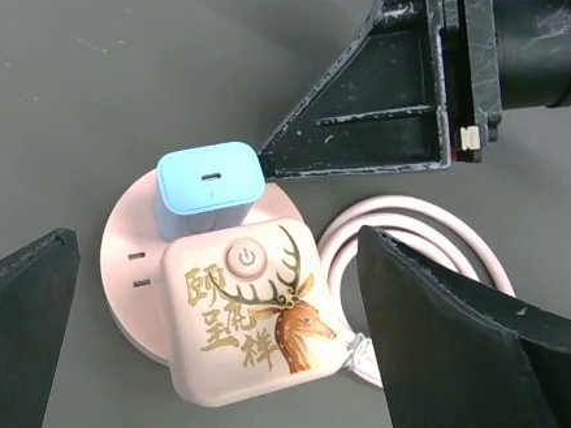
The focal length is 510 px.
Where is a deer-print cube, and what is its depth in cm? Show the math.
Pixel: (247, 303)
Edge pixels: (228, 229), (266, 392)
Span in the image = sqrt((266 - 228)^2 + (392 - 229)^2) = 167 px
Physical span: about 5.4 cm
Distance = focal length * physical span / span in the image = 510 * 5.4 / 167 = 16.5 cm
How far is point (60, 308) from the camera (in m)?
0.134
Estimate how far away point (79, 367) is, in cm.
23.4
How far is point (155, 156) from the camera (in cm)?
28.1
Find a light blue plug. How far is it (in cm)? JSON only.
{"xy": [210, 186], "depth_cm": 19.6}
